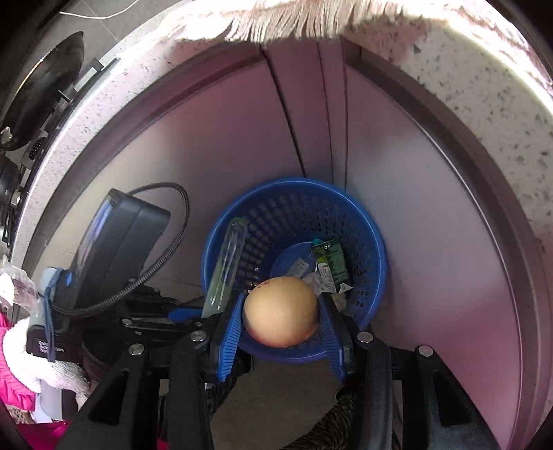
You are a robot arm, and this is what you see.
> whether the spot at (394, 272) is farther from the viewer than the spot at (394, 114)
Yes.
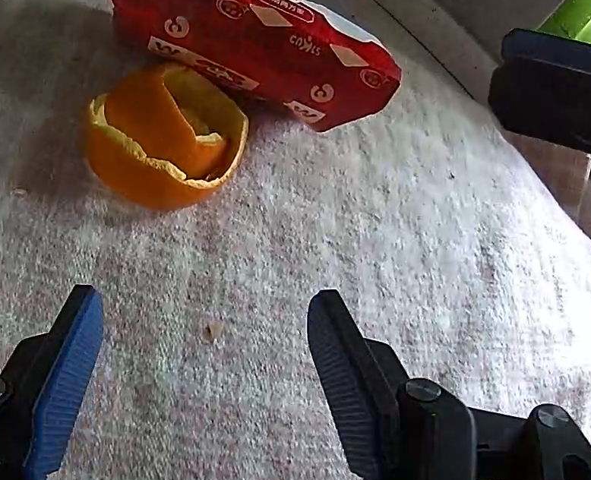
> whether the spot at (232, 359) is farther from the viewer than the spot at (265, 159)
No.
